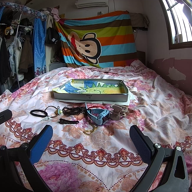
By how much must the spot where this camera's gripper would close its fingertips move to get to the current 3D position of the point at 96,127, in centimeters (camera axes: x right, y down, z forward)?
(1.0, 5.2, 13.6)

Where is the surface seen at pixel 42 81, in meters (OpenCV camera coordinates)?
(-0.383, -0.111, 0.572)

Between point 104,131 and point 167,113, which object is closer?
point 104,131

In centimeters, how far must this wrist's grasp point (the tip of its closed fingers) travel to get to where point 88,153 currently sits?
8.1

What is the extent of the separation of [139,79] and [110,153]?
907mm

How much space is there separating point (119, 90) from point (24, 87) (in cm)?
63.8

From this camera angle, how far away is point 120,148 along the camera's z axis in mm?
174

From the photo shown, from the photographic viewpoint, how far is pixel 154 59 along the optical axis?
4.330 ft

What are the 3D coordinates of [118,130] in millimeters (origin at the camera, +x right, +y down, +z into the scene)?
(62, 91, 228)

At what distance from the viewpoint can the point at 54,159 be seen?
12.4 centimetres

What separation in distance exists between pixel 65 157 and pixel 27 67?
133.9cm

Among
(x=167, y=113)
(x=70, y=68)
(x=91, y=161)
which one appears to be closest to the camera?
(x=91, y=161)

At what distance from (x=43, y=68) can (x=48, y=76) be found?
883 millimetres

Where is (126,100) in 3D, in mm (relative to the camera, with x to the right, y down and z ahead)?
(129, 17, 372)

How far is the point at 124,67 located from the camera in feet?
5.037

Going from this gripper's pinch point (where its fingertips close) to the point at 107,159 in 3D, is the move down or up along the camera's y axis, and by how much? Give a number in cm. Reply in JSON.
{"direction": "down", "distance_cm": 8.5}

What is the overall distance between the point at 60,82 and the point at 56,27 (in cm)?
152.2

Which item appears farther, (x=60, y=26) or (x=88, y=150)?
(x=60, y=26)

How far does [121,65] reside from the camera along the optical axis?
1.668 m

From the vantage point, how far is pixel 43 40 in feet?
3.459

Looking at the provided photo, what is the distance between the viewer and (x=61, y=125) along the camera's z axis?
237mm

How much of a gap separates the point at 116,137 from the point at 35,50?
1464 mm

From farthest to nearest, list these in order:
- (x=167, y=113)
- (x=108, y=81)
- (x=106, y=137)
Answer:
(x=108, y=81)
(x=167, y=113)
(x=106, y=137)

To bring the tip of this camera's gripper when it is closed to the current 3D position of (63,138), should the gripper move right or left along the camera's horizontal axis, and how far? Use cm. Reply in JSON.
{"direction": "left", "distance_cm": 7.2}

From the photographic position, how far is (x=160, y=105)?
0.337 metres

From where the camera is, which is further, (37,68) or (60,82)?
(37,68)

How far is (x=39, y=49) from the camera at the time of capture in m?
1.071
